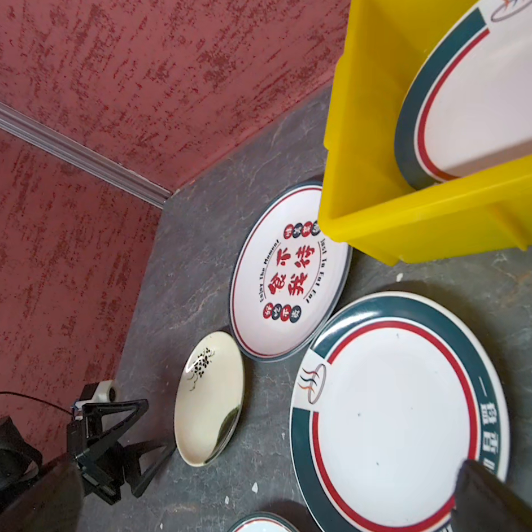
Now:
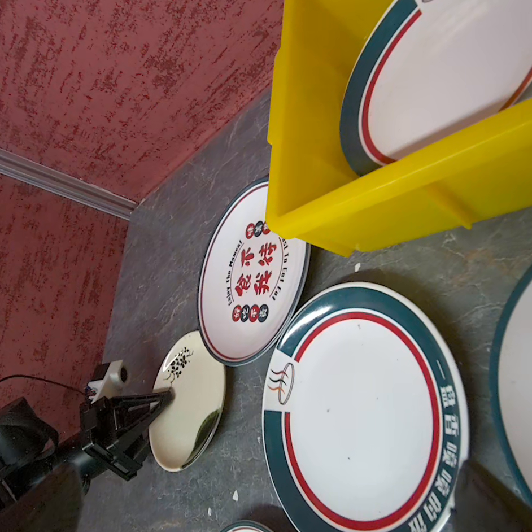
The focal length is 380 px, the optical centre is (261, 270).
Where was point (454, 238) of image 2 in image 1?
[505, 258]
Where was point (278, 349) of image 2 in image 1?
[311, 350]
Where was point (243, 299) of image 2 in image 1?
[275, 297]
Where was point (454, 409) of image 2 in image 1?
[495, 427]
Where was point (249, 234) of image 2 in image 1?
[287, 235]
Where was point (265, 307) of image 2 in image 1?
[297, 308]
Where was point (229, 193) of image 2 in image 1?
[269, 192]
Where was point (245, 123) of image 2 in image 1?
[290, 124]
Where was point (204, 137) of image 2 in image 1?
[245, 134]
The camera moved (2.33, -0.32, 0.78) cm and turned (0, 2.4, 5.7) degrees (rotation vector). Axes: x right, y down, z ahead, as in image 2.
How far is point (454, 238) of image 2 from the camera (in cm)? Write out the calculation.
In image 1: (505, 258)
Lens distortion: small
With the camera's turn undone = (505, 258) rotated by (0, -2.4, -5.7) degrees = (481, 236)
Parallax in x = 481 - 454 = 27 px
Pixels from centre = 481 - 261 = 220 px
Depth = (focal length * move right - pixels from centre * move ahead) / parallax = (380 * 2.33 - 220 * 0.78) / 27 = (885.4 - 171.6) / 27 = 713.8 / 27 = 26.4 cm
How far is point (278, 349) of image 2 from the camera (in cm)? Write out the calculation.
In image 1: (311, 350)
Lens distortion: small, but non-square pixels can throw off triangulation
Depth: about 35.1 cm
